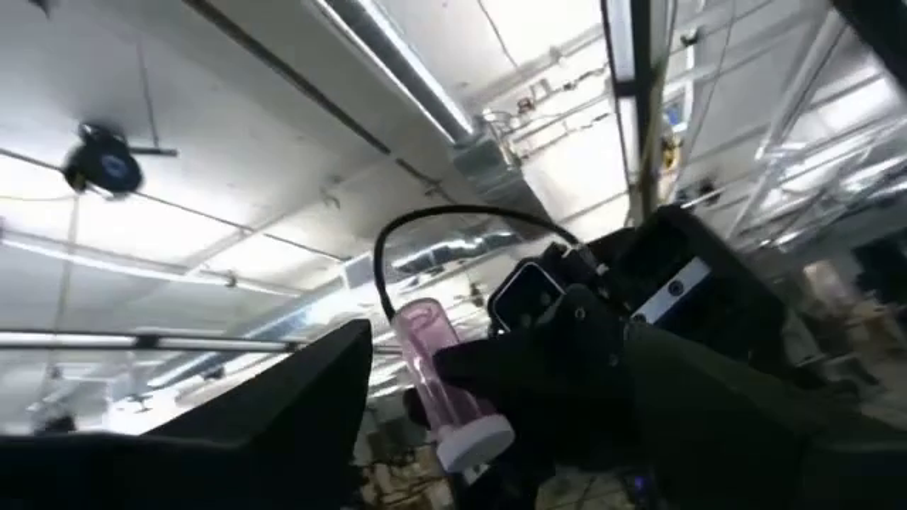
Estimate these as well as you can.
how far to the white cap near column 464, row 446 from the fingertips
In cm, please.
approx. 5.6 cm
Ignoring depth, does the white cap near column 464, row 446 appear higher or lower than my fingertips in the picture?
lower
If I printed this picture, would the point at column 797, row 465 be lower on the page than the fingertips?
yes
